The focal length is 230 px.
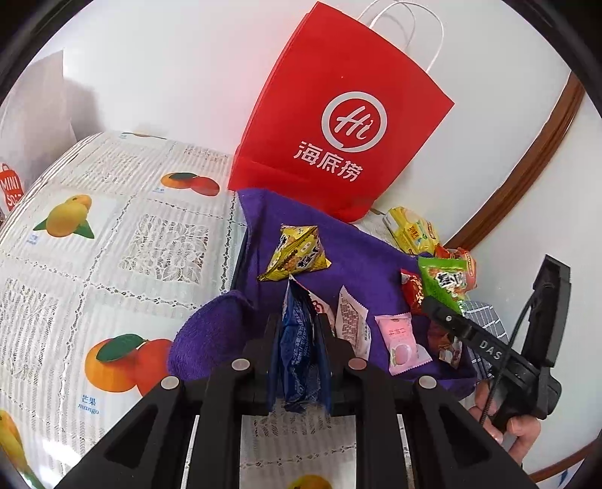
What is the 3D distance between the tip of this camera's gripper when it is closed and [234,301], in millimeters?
47

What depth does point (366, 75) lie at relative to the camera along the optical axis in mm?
185

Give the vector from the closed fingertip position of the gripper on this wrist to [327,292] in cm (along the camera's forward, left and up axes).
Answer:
(11.4, -3.3, 0.1)

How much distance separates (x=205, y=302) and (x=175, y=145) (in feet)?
0.944

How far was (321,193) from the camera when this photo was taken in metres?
0.318

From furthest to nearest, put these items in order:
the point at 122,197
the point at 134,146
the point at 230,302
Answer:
the point at 134,146 → the point at 122,197 → the point at 230,302

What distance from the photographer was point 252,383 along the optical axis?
0.069 meters

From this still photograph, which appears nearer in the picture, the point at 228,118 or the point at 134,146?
the point at 134,146

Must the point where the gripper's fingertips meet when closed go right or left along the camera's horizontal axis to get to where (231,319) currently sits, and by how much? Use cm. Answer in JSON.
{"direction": "left", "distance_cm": 4.2}

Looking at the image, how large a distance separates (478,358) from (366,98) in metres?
0.430

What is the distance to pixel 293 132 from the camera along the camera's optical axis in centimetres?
24.4

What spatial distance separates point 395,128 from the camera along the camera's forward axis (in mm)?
242

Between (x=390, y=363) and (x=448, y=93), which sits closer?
(x=390, y=363)

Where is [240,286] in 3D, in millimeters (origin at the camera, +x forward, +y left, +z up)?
(180, 44, -20)

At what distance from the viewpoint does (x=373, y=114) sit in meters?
0.226

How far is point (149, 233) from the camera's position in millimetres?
192

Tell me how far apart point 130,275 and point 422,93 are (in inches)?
14.60

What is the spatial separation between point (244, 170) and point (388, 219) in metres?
0.315

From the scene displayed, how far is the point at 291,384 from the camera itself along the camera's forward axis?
0.091m

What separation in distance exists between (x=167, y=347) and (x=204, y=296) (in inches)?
2.19

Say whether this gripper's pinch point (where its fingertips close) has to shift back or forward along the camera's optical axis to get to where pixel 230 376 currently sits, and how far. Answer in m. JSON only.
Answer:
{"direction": "back", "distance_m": 0.063}

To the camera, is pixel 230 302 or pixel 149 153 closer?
pixel 230 302

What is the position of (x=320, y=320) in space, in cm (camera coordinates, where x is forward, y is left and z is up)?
(10.8, -1.1, -2.9)

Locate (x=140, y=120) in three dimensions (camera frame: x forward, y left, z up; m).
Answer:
(0.271, 0.264, 0.238)

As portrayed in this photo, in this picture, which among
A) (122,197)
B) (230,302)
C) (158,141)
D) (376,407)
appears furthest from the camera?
(158,141)

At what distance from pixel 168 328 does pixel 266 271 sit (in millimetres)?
100

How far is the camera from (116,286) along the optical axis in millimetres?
143
